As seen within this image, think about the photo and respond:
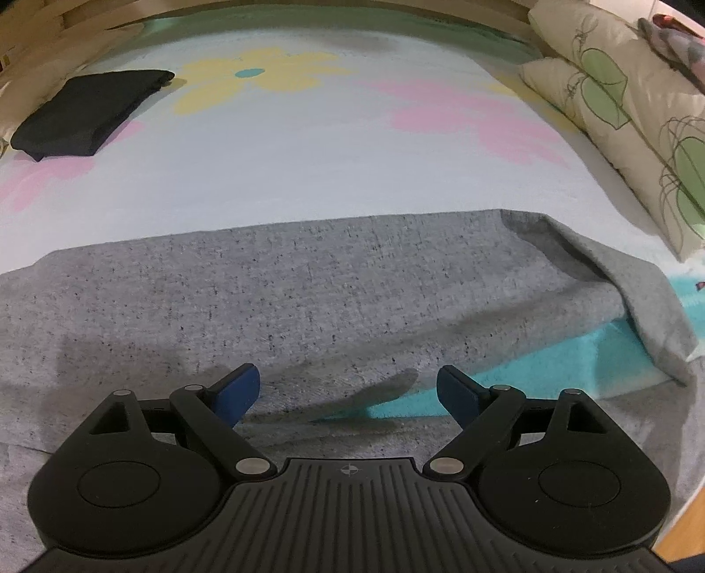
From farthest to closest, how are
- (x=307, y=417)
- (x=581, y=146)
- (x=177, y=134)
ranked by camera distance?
(x=581, y=146) → (x=177, y=134) → (x=307, y=417)

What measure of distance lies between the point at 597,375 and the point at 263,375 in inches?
9.16

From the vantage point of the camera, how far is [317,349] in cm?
17.4

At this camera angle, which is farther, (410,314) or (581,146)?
(581,146)

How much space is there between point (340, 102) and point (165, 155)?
0.759 ft

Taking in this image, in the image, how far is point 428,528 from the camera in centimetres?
4.4

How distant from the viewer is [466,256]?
0.727 feet

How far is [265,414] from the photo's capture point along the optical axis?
14.2 cm

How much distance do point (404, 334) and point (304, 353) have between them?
0.186 ft

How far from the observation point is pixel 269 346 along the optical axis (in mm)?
175

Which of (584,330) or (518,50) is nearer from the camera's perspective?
(584,330)

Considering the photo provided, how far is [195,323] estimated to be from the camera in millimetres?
180

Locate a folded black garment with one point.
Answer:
(88, 110)

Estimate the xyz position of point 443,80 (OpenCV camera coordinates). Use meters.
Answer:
(0.175, -0.370, 0.470)

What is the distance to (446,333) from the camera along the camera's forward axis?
17.5cm

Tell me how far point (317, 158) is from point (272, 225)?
0.115m

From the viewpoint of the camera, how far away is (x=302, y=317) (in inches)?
7.38

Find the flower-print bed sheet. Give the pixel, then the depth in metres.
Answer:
(308, 154), 0.304 metres

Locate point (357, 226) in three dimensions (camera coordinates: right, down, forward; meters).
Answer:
(0.009, -0.046, 0.229)
